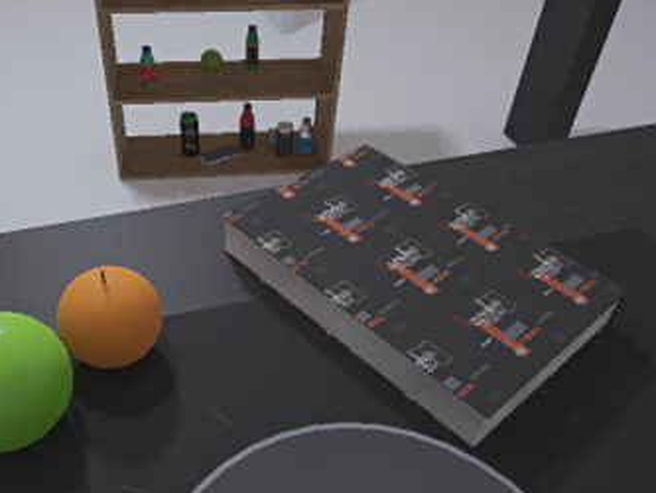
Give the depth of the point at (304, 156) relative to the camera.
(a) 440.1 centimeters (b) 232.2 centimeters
b
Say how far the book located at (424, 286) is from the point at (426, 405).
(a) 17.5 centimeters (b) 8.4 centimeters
b
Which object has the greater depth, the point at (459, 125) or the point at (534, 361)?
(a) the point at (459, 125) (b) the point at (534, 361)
a
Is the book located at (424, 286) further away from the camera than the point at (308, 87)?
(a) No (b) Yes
a
